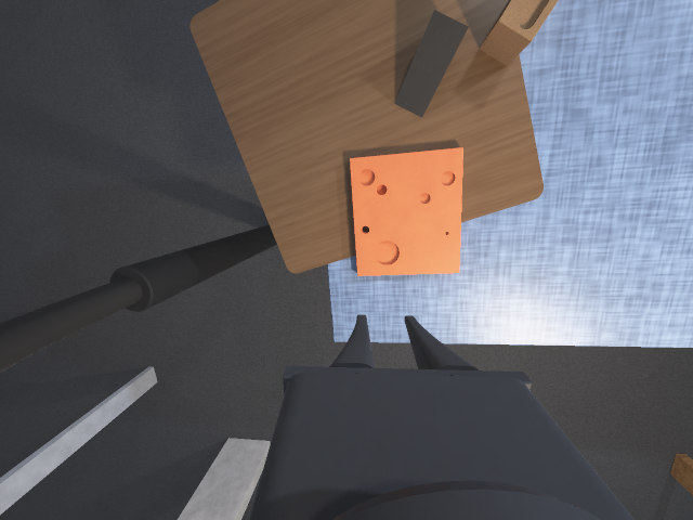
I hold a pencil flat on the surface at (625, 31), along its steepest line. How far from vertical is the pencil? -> around 90 degrees
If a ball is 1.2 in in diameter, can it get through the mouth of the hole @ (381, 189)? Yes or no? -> no
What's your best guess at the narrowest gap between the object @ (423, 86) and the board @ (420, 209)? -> around 1.8 in
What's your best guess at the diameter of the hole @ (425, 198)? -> around 0.6 in
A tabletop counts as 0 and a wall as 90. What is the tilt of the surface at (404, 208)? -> around 0 degrees
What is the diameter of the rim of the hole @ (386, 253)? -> around 1.6 in
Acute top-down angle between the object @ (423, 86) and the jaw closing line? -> around 65 degrees
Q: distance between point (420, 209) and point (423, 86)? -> around 6.4 in
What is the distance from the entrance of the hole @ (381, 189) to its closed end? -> around 0.3 in
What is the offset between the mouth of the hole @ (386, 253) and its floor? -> around 0.2 in
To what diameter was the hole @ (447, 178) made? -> around 0.8 in
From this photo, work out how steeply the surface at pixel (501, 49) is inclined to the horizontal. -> around 90 degrees
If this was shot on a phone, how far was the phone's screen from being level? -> around 16 degrees
